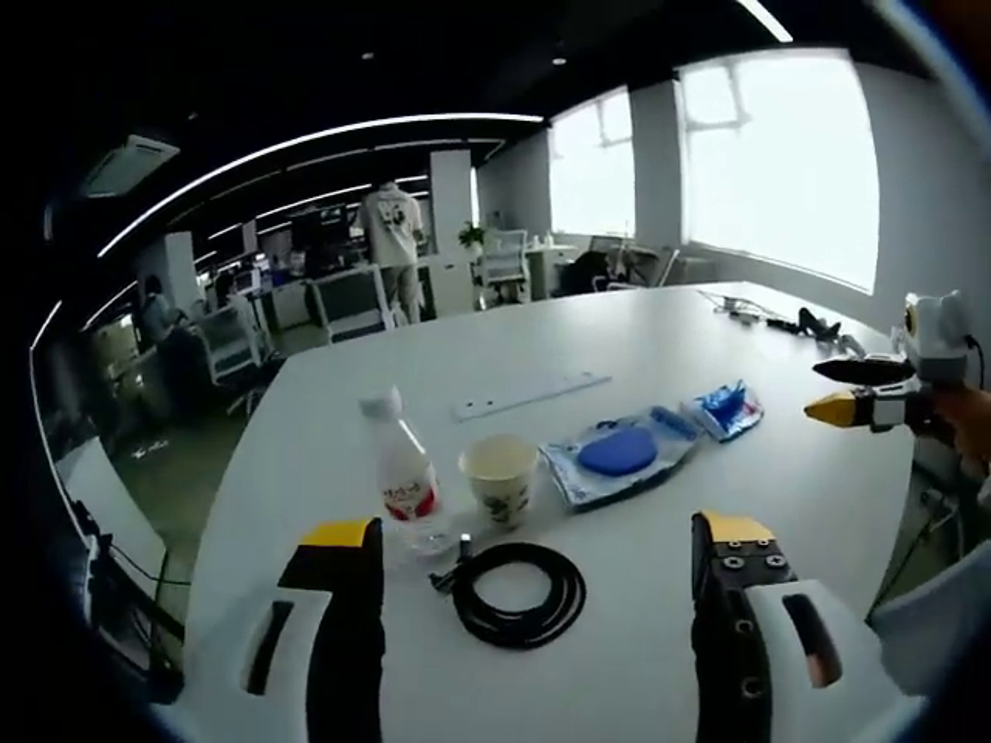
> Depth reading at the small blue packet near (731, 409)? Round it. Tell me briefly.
Its depth is about 46cm.
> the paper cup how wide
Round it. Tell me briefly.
Approximately 6cm.
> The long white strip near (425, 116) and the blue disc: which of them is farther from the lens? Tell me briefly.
the long white strip
